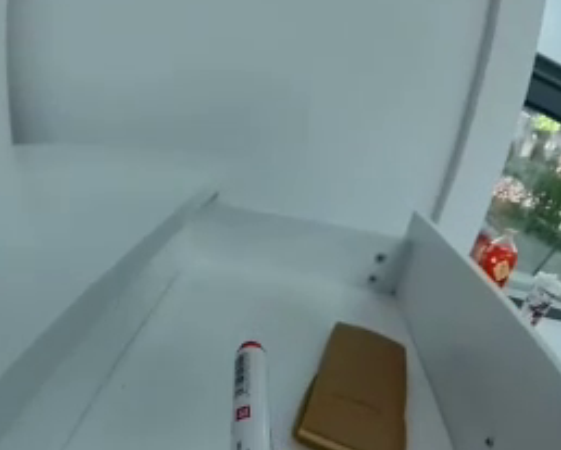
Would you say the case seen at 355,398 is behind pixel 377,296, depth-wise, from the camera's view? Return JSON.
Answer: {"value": false}
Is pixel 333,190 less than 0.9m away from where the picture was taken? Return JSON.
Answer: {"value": true}
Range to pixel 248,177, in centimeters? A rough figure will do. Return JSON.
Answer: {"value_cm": 60}
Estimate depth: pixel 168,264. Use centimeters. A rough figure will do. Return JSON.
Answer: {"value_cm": 34}
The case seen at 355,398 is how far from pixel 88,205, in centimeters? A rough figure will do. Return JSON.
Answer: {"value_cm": 24}
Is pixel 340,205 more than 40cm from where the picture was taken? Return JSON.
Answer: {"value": true}
